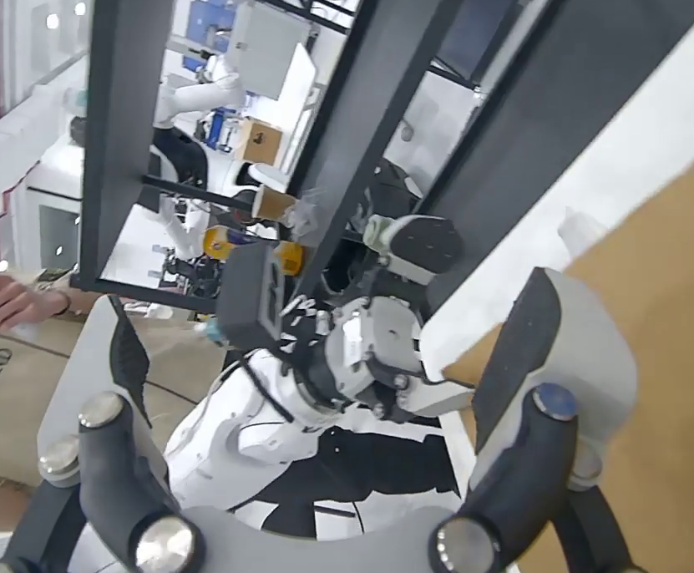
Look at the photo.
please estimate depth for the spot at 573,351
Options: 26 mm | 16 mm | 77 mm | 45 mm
77 mm

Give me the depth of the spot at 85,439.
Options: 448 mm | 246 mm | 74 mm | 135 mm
74 mm

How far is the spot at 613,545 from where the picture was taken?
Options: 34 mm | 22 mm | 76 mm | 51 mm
76 mm

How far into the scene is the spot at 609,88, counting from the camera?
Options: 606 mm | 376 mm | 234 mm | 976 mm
606 mm

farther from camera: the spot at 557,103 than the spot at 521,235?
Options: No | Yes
Yes

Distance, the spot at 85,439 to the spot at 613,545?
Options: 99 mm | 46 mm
99 mm

